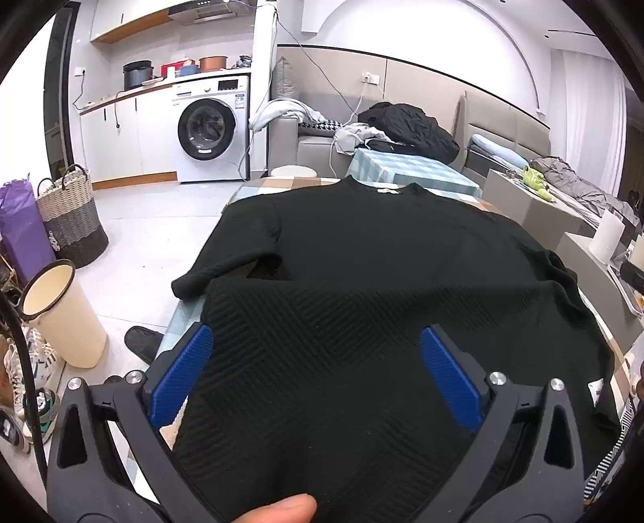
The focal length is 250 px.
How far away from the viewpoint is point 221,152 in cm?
198.5

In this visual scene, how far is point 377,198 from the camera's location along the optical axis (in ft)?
2.059

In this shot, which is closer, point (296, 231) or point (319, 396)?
point (319, 396)

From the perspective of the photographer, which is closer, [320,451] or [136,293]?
[320,451]

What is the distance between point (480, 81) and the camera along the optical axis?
81.34 inches

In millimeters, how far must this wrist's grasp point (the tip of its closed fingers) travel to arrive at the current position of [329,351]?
131

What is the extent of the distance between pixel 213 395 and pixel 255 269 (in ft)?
0.594

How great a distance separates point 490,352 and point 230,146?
91.71 inches

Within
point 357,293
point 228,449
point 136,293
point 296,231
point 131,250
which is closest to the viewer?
point 228,449

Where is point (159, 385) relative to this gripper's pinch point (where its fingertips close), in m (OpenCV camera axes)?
(-0.053, 0.009, -0.066)

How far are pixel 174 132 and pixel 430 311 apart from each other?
2.592 metres

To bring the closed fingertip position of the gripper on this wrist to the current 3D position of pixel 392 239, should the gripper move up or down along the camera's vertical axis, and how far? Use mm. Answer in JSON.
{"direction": "up", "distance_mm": 66}

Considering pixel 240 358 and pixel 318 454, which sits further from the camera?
pixel 240 358

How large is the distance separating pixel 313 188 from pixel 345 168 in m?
1.426

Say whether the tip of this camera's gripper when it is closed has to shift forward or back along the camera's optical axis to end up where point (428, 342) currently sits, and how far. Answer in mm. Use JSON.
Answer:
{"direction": "back", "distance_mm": 22}

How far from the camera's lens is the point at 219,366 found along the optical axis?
21.1 centimetres

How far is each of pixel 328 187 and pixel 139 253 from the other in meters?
1.258

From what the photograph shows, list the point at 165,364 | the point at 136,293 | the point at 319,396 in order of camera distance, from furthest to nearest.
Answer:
the point at 136,293, the point at 319,396, the point at 165,364

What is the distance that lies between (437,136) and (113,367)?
2553 mm

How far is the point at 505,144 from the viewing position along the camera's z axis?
238.5 cm

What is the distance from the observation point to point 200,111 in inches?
72.24

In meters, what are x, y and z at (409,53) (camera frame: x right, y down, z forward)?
(1.073, -2.290, 1.992)

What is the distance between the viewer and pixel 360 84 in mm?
2218

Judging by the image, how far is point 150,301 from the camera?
961mm

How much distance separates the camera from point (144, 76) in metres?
1.648

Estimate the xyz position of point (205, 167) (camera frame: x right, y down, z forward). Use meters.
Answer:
(-1.044, -0.837, 2.120)

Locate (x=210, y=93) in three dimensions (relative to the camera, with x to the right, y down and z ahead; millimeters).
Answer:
(-950, -1477, 1781)
